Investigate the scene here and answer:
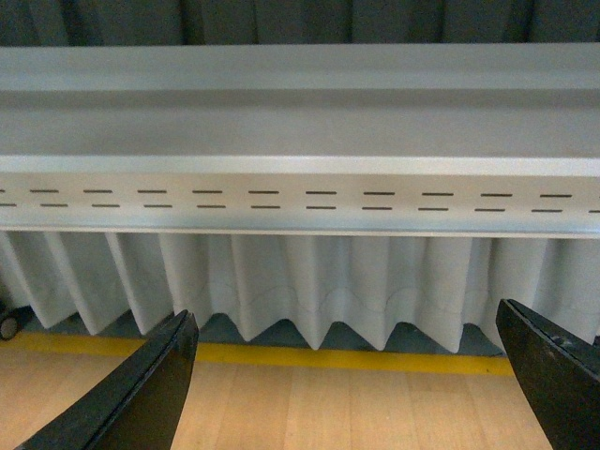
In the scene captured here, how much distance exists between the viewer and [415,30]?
1.888 ft

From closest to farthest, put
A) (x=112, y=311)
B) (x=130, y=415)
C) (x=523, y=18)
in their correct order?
(x=130, y=415)
(x=523, y=18)
(x=112, y=311)

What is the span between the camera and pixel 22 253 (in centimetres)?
76.1

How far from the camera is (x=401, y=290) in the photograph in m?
0.759

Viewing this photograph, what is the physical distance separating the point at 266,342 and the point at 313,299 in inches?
7.03

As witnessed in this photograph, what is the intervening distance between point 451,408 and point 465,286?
0.228 metres

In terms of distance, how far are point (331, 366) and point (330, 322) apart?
89mm

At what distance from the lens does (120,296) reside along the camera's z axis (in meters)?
0.840

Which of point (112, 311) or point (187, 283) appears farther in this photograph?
point (112, 311)

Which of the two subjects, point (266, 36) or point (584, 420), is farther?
point (266, 36)

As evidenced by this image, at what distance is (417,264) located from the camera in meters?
0.733

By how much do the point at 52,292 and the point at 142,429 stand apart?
945 millimetres

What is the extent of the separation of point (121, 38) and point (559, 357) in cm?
71.4

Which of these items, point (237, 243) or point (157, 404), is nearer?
point (157, 404)

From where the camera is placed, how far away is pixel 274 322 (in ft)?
2.682

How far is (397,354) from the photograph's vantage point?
2.585 ft

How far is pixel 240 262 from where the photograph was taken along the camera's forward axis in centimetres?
72.4

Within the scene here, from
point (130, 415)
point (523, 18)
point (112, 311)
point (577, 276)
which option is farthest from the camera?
point (112, 311)

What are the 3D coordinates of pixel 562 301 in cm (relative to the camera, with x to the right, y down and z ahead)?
(49.5, 13.6, 69.7)

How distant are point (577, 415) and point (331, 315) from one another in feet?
2.317

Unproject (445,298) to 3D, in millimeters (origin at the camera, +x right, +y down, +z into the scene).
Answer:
(277, 132, 710)

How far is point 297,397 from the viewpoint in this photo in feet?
2.338

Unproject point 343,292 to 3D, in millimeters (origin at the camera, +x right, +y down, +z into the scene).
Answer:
(88, 129, 759)
